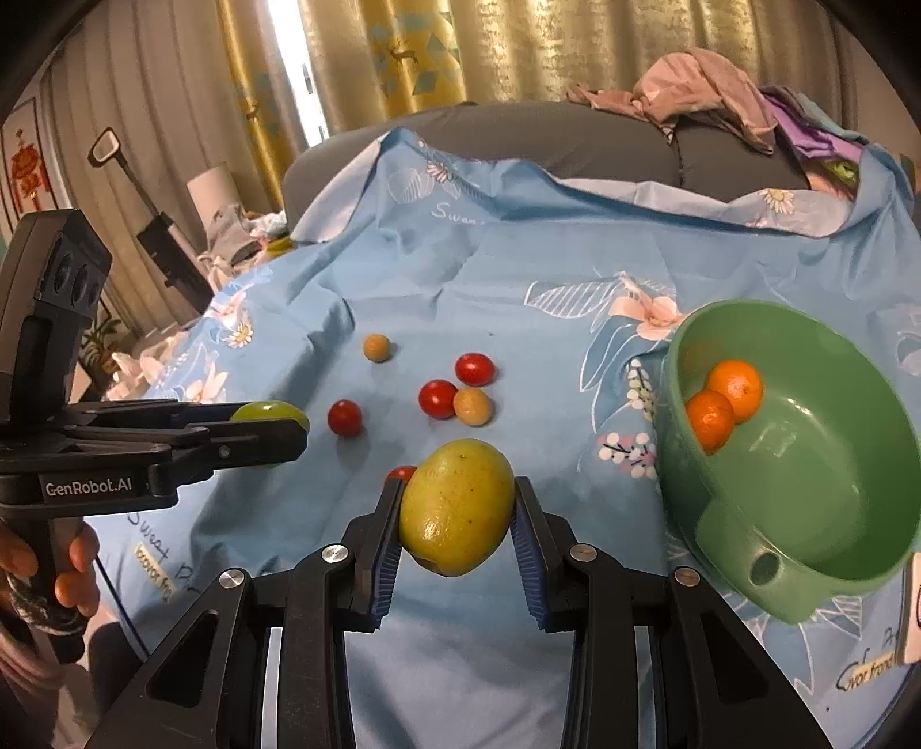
The width across the yellow fruit at 459,498 works out to 32 millimeters.
